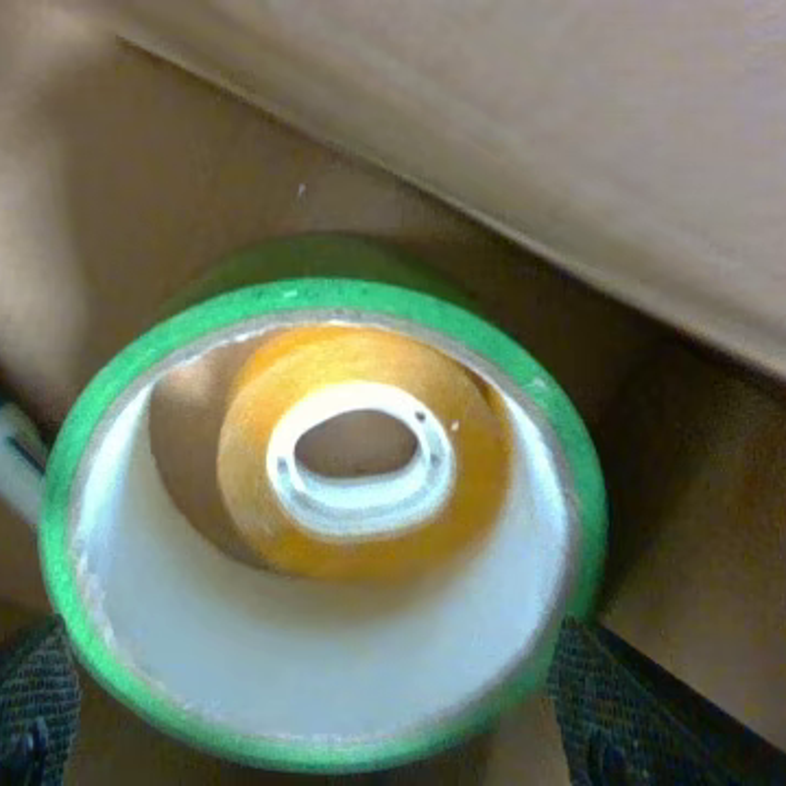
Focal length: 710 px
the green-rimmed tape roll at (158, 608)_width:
8.9 cm.
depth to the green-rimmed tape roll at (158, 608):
13.8 cm.
